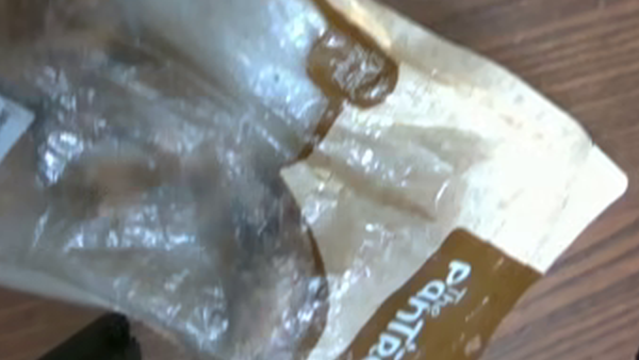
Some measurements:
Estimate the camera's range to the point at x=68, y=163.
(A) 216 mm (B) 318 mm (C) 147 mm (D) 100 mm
(C)
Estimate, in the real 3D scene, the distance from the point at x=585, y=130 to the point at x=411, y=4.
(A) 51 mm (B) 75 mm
(B)
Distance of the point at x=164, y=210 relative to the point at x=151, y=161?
13 mm
